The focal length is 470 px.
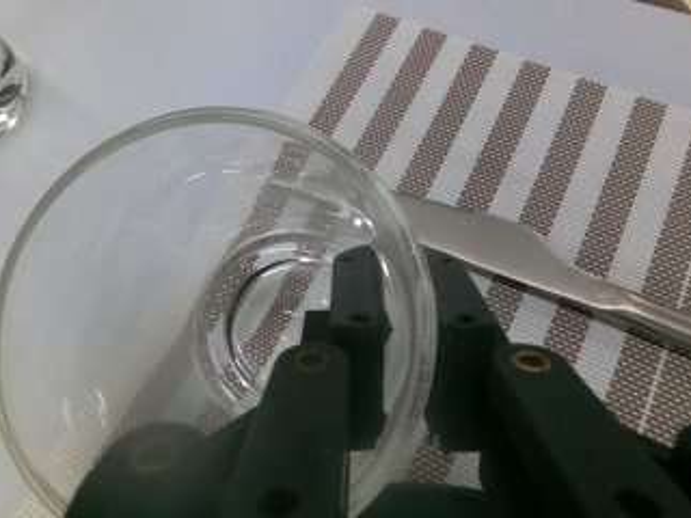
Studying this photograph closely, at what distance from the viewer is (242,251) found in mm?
174

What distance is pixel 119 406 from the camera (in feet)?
0.540

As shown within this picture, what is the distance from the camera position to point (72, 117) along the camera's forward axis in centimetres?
20.8

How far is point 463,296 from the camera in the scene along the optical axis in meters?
0.089

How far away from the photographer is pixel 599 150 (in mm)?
173

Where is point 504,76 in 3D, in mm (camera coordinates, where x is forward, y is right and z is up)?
(189, 64, 74)

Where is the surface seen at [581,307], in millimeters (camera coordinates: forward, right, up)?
(153, 78, -16)

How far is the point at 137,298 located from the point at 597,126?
0.608 ft

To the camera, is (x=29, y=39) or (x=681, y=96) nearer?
(x=681, y=96)

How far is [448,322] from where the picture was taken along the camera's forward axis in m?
0.081

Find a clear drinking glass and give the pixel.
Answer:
(165, 281)

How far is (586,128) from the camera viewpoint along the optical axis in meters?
0.177

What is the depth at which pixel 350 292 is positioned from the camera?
0.295 feet

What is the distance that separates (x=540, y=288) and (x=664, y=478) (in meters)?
0.111

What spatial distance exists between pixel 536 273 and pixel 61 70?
22.6 cm

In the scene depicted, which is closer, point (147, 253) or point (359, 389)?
point (359, 389)

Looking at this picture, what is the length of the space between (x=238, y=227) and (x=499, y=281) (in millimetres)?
96

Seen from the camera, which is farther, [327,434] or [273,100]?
[273,100]

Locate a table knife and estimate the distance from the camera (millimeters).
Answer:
(584, 285), 154 millimeters
